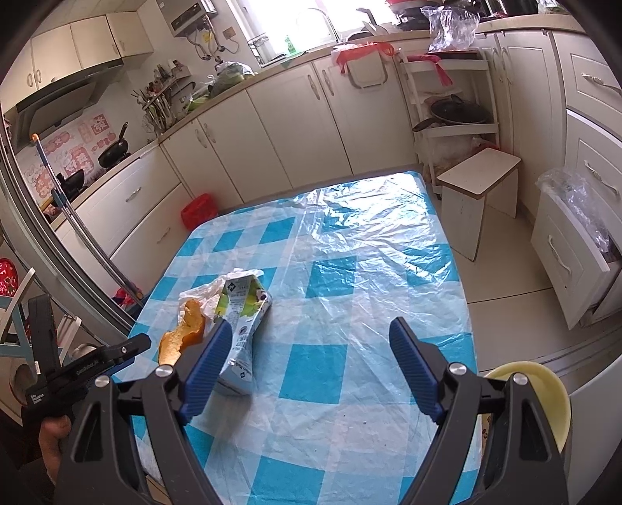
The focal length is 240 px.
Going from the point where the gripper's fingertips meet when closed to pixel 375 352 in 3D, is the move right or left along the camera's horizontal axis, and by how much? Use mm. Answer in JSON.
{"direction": "right", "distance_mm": 53}

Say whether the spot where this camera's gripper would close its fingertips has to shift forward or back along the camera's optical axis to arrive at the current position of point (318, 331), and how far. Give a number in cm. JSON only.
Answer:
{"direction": "forward", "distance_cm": 9.5}

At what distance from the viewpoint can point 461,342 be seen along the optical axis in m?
0.158

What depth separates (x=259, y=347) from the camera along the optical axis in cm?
23.4

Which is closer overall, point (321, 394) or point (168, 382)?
point (168, 382)

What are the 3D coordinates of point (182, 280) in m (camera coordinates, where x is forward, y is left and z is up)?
(0.395, 0.236, -0.037)

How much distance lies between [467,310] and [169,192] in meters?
1.680

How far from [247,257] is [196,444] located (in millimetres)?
277

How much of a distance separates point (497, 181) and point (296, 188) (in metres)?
1.080

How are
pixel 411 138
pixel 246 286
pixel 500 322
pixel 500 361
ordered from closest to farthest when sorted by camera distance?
pixel 246 286
pixel 500 361
pixel 500 322
pixel 411 138

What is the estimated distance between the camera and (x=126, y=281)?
2.411 feet

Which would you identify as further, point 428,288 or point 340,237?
point 340,237

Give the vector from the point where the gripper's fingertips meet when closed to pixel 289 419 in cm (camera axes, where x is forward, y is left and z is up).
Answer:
(3.6, 1.9, -9.4)

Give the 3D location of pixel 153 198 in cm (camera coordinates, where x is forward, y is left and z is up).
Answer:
(123.3, 99.1, 39.3)

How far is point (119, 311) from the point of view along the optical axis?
576mm

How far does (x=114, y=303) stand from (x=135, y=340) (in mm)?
589

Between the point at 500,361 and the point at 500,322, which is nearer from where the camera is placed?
the point at 500,361

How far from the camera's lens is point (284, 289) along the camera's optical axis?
0.285 metres

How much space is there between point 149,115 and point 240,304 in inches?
85.12

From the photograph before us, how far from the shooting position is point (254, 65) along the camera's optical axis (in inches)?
48.93

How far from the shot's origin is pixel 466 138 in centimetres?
73.7

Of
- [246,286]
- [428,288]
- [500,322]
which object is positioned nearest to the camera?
[428,288]

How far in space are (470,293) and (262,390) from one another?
0.666 metres

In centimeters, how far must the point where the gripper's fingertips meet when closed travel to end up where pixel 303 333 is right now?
10.6

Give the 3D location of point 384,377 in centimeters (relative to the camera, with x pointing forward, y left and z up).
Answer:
(16.6, -5.8, -9.2)

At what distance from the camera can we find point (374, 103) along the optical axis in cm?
92.3

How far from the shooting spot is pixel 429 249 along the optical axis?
0.242 metres
